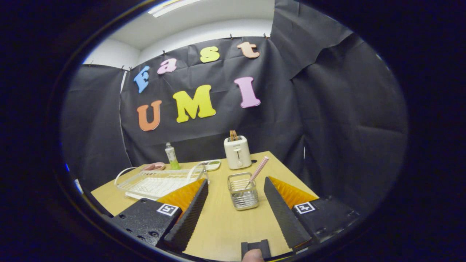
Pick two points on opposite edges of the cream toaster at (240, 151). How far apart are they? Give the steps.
True size ≈ 12.0 cm
Edges: (226, 154), (249, 150)
Apparent size = √((249 - 226)² + (154 - 150)²) = 23 px
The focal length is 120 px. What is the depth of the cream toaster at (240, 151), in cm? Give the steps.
Distance from the camera = focal length × true size / apparent size = 120 × 12.0 / 23 = 62.6 cm
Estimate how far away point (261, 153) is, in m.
0.802
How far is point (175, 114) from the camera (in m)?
0.862
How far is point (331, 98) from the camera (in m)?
0.479
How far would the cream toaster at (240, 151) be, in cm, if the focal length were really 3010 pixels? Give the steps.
Distance from the camera = focal length × true size / apparent size = 3010 × 12.0 / 23 = 1570.4 cm
